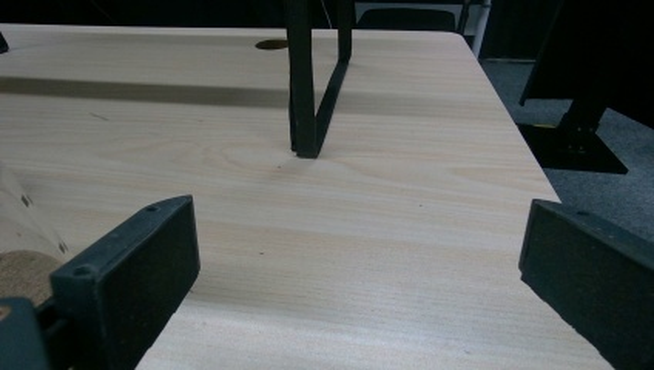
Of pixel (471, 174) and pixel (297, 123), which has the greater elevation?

pixel (297, 123)

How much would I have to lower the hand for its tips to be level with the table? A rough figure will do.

2 inches

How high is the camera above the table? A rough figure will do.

5 inches

